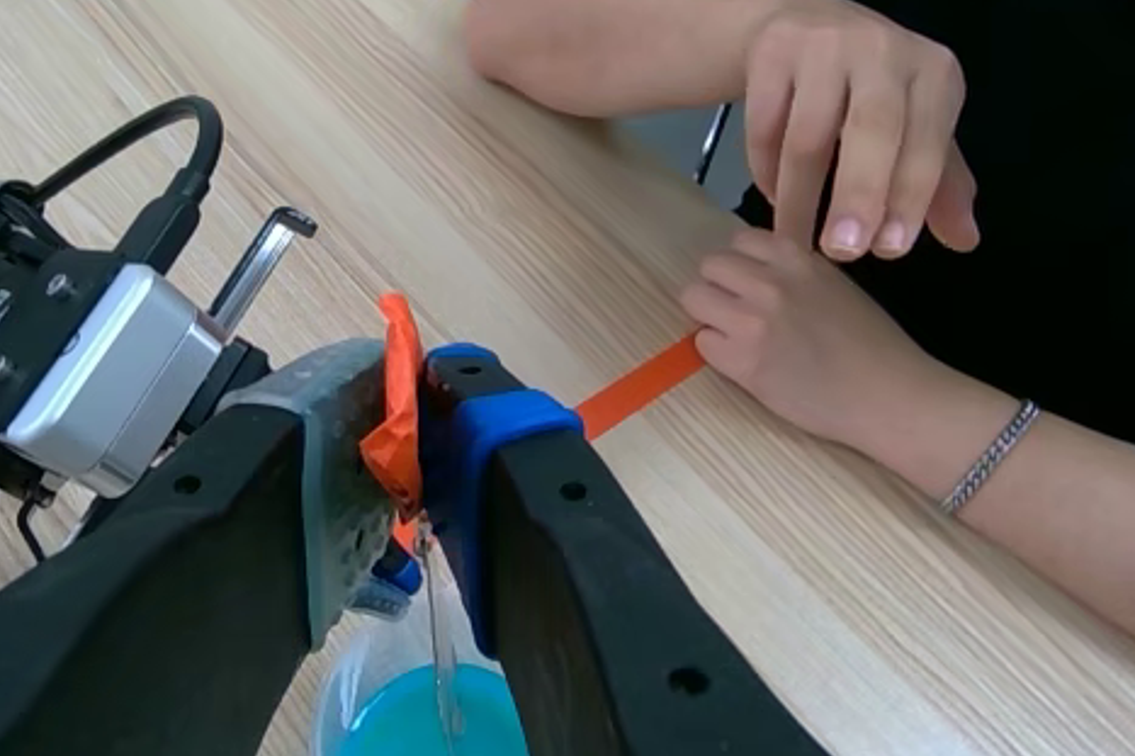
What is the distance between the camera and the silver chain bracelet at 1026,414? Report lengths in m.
around 0.432 m

